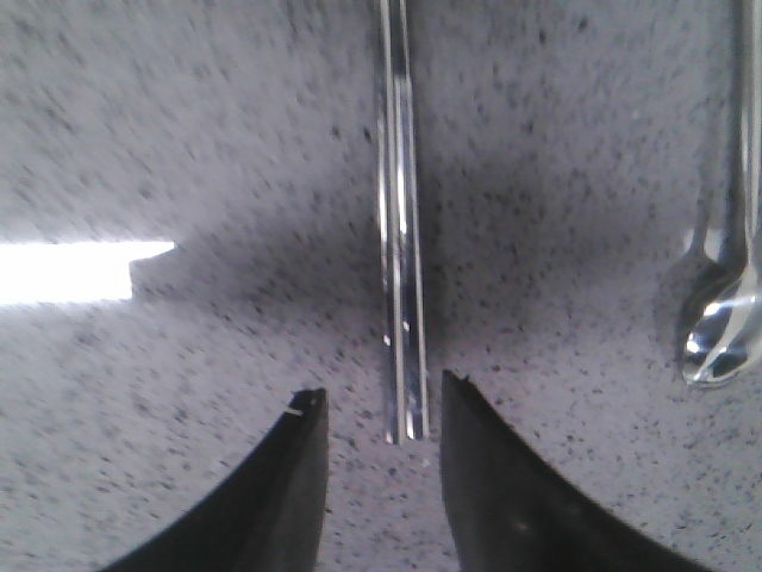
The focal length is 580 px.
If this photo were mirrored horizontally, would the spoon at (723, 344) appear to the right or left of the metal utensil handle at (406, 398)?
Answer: left
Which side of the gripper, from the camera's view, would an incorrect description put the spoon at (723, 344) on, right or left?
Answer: left
